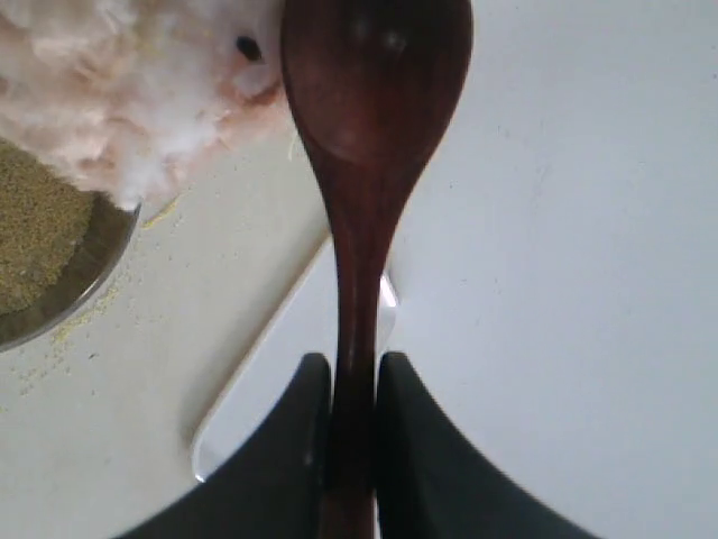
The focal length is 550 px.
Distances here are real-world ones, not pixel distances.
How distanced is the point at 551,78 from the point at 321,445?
1.440ft

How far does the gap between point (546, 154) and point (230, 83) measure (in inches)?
15.85

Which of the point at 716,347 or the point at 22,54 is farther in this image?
the point at 716,347

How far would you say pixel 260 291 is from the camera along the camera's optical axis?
0.440 m

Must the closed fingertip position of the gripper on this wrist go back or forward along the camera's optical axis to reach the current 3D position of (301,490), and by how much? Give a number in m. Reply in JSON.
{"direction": "back", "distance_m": 0.050}

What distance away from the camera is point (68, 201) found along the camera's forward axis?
0.814 ft

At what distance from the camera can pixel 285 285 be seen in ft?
1.525

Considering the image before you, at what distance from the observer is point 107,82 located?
0.130 metres

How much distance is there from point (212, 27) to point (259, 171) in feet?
0.928

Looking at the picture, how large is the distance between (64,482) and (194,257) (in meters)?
0.153

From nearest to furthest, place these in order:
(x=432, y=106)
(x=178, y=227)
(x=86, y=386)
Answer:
(x=432, y=106) < (x=86, y=386) < (x=178, y=227)

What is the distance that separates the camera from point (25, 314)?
23.4 centimetres

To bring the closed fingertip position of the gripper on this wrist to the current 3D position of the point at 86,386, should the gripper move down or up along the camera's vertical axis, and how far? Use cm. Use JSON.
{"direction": "down", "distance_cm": 5.1}

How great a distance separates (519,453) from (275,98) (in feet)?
1.868

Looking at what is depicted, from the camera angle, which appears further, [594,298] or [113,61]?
[594,298]

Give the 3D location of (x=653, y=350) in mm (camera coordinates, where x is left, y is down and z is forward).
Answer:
(-254, 90, 477)

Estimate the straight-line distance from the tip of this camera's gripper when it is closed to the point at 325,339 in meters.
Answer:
0.420

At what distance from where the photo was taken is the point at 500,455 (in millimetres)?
618

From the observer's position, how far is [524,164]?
1.628 feet

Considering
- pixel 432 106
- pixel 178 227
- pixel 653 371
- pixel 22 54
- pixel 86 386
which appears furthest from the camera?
pixel 653 371

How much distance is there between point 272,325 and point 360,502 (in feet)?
1.166

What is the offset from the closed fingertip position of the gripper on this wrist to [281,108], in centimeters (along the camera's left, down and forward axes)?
(1.7, -6.5, 1.2)

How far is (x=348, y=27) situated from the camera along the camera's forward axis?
0.335 feet

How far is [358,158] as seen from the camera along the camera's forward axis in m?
0.104

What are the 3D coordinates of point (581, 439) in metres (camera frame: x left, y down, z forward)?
(-0.221, 0.190, 0.547)

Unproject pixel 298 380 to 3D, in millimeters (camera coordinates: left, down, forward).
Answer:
(11, 25, 104)

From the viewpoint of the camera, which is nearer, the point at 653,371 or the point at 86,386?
the point at 86,386
